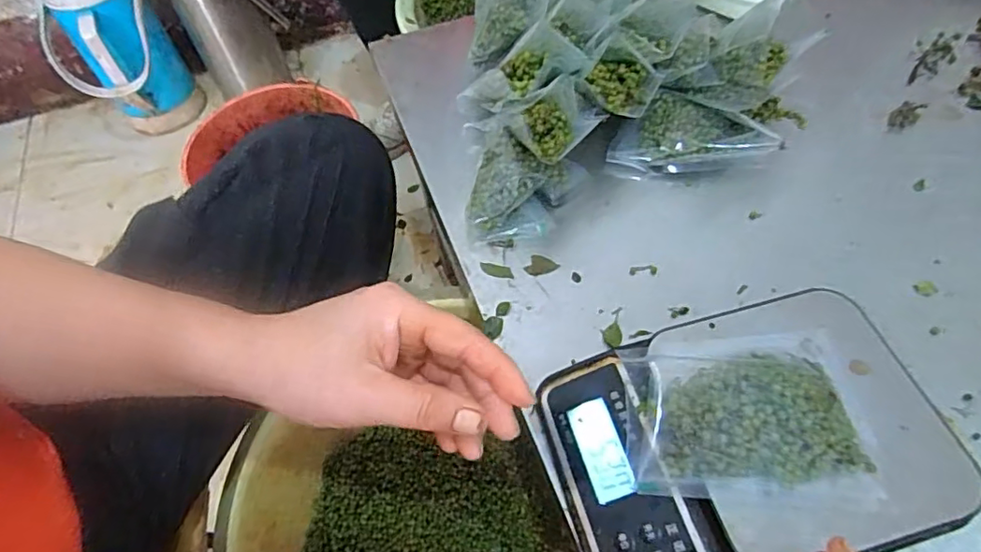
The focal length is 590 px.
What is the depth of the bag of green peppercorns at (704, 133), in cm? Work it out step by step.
Opposite edges: (606, 152), (783, 144)
Physical span ≈ 15.6 cm
Apparent span = √((783 - 606)² + (152 - 144)²) = 177 px
Depth = focal length · physical span / apparent span = 590 · 15.6 / 177 = 52.0 cm
